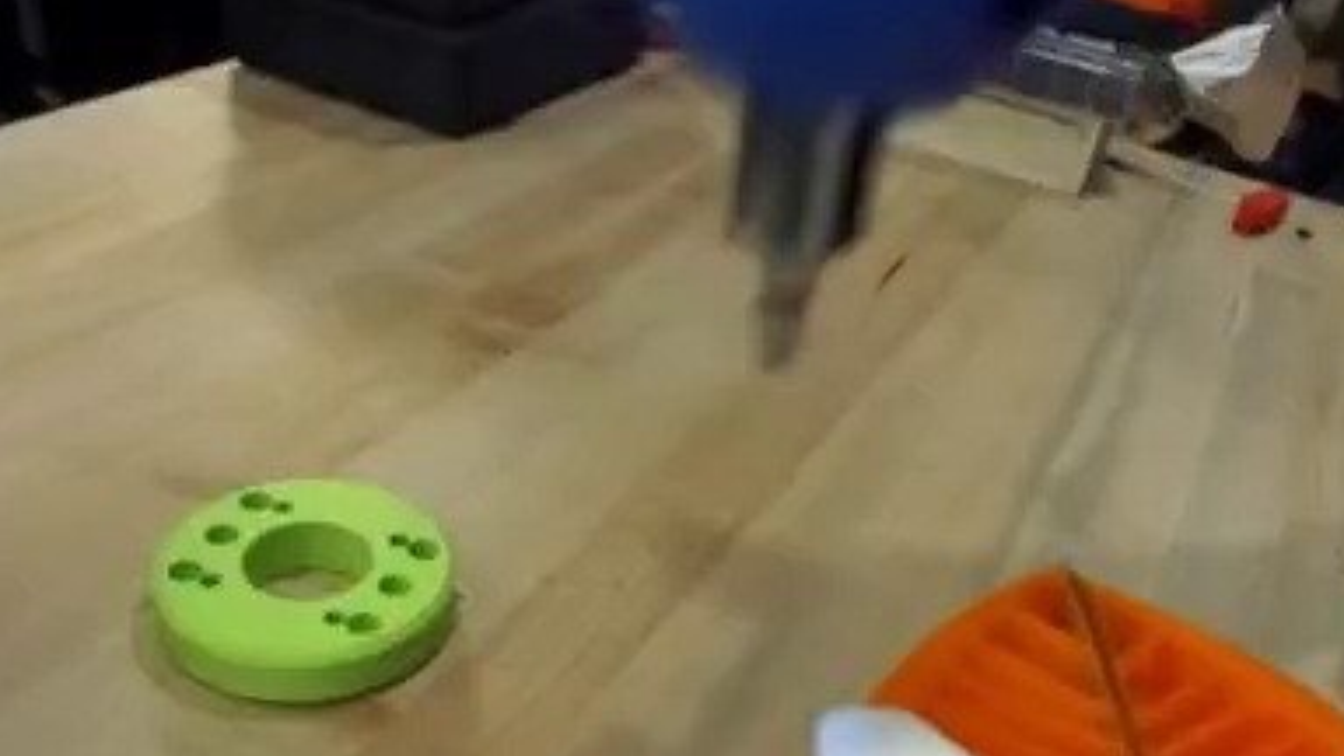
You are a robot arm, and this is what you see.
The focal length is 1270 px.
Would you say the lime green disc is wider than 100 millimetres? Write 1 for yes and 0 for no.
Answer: 0
